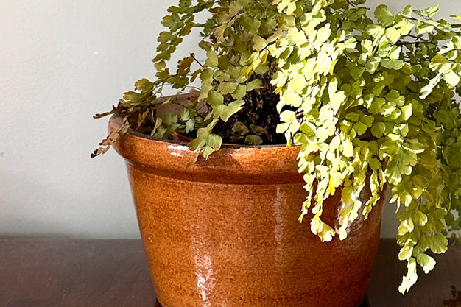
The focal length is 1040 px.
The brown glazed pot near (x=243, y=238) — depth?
30.4 inches

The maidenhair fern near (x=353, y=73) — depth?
28.0 inches

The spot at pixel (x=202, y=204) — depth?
30.5 inches

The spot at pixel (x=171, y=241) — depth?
31.4 inches

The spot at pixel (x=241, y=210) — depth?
30.3 inches

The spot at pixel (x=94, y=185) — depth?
41.2 inches

